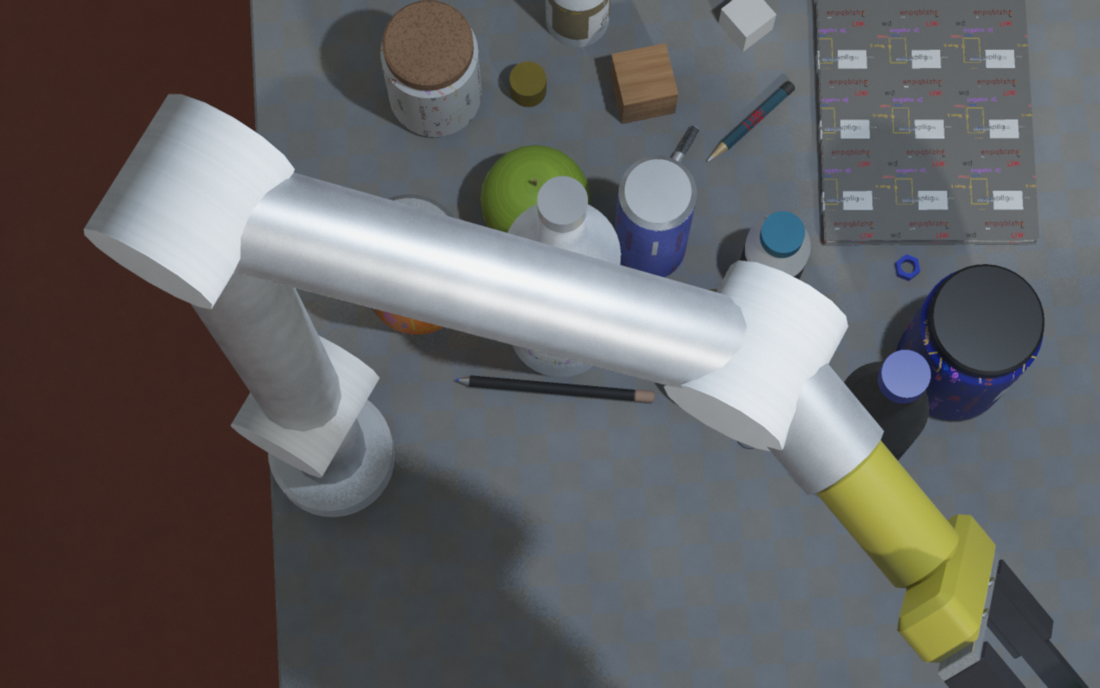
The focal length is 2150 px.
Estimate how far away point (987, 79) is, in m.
1.594
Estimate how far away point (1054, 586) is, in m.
1.516
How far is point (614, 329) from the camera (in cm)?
102.4
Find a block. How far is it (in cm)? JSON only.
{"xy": [644, 83], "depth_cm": 156.4}
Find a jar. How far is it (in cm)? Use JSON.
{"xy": [431, 68], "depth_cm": 149.5}
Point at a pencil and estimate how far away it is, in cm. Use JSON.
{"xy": [754, 119], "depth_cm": 159.1}
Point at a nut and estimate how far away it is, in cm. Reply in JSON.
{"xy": [910, 261], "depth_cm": 156.8}
